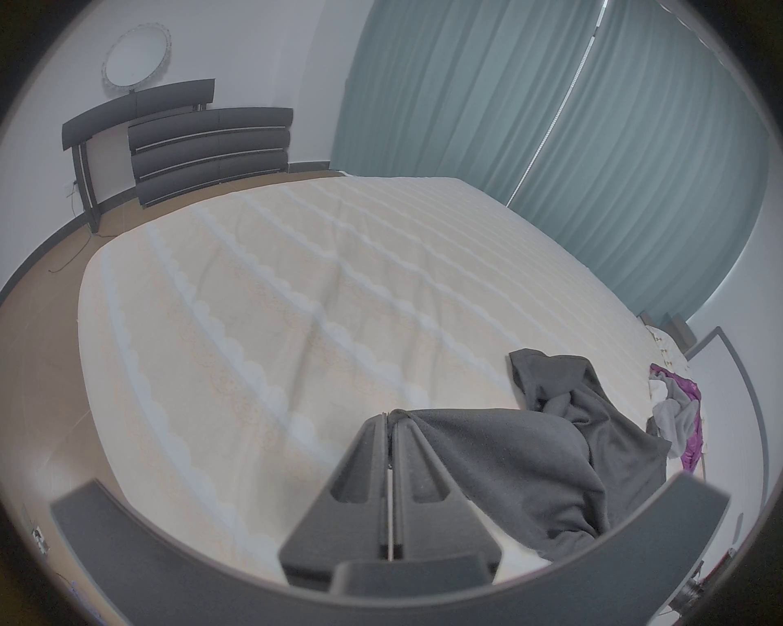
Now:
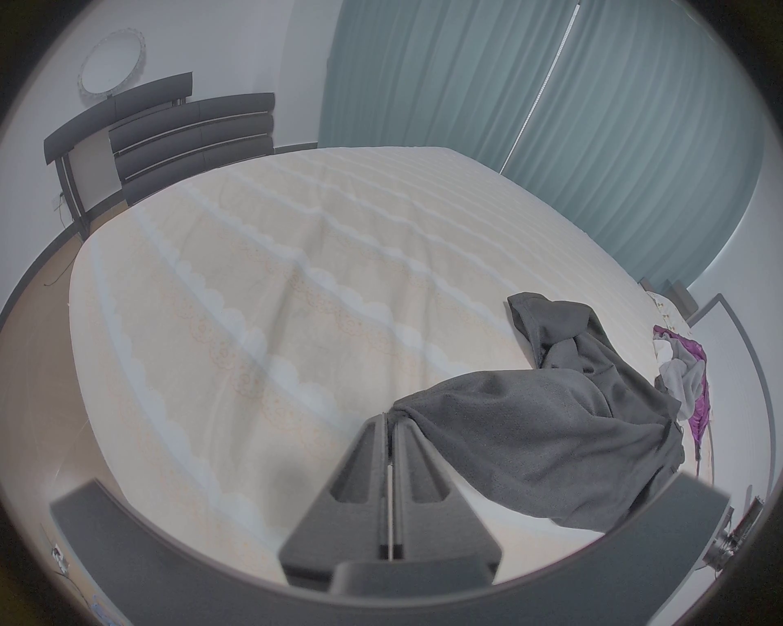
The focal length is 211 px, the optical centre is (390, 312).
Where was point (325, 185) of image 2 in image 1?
[340, 223]
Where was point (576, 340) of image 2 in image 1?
[571, 394]
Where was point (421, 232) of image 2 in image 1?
[431, 282]
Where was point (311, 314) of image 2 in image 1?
[328, 372]
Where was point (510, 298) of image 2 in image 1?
[511, 354]
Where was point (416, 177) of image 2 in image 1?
[428, 214]
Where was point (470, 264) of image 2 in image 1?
[476, 316]
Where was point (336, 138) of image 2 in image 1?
[350, 159]
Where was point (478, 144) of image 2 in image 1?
[489, 172]
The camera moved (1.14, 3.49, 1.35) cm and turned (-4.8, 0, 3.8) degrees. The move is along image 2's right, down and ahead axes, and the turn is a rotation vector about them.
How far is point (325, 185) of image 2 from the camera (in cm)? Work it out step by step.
Match in image 1: (340, 223)
Lens distortion: too large to triangulate
Depth by eye ~ 28.0 cm
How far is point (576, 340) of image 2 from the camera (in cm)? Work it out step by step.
Match in image 1: (571, 394)
Lens distortion: too large to triangulate
Depth by eye ~ 18.4 cm
